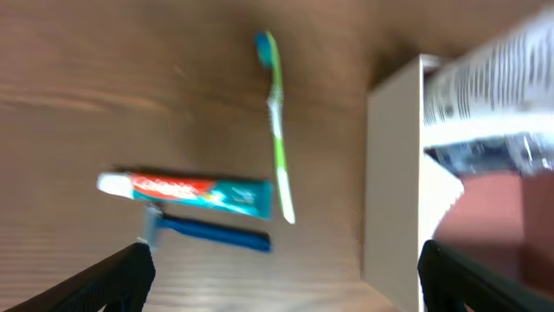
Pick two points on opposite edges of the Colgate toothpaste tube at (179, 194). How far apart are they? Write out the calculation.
True span ≈ 14.9 cm
Edges: (99, 189), (270, 200)
Span in the image = √((270 − 99)² + (200 − 189)²) = 171 px
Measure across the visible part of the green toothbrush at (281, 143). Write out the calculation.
True span ≈ 19.2 cm
Edges: (264, 32), (294, 222)
Span in the image = √((294 − 264)² + (222 − 32)²) = 192 px
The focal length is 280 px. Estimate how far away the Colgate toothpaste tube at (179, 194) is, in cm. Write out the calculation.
Depth = focal length × true span / span in the image = 280 × 14.9 / 171 = 24.4 cm
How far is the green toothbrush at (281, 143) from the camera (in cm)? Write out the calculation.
Depth = focal length × true span / span in the image = 280 × 19.2 / 192 = 28.0 cm
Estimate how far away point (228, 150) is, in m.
0.274
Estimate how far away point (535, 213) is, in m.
0.295
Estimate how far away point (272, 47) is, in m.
0.283
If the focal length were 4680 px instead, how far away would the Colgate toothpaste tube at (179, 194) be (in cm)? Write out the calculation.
Depth = focal length × true span / span in the image = 4680 × 14.9 / 171 = 407.8 cm
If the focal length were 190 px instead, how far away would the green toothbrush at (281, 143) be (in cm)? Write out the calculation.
Depth = focal length × true span / span in the image = 190 × 19.2 / 192 = 19.0 cm
